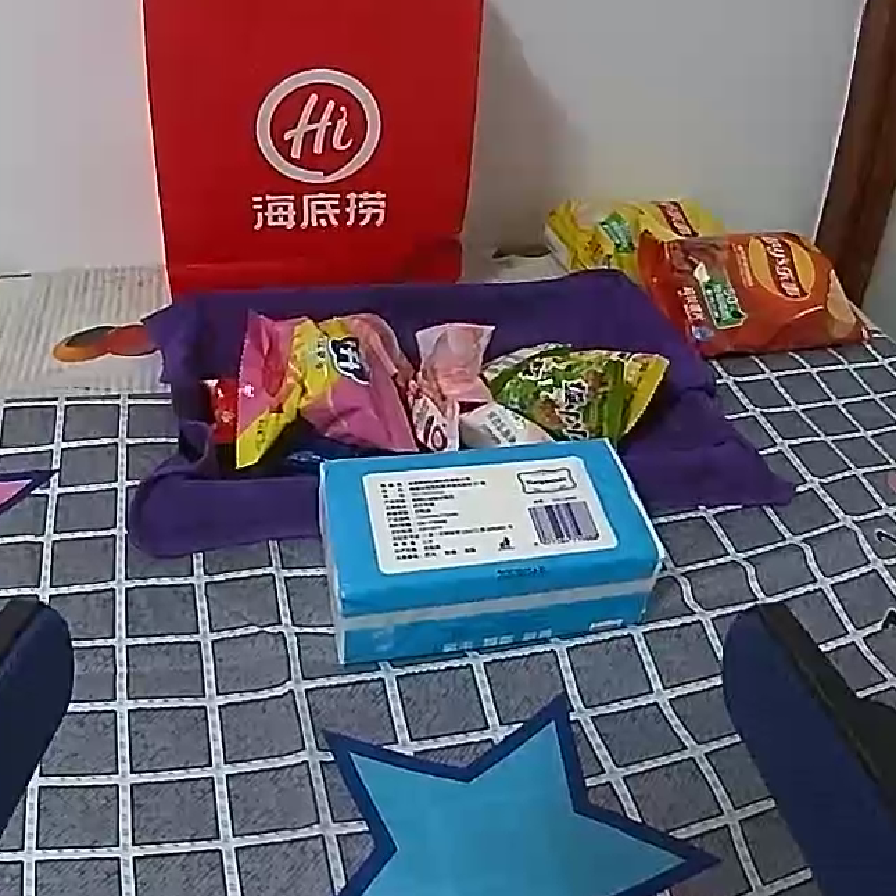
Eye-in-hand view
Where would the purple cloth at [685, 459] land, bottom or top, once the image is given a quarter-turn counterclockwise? top
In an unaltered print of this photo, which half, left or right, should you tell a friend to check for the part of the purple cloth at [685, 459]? right
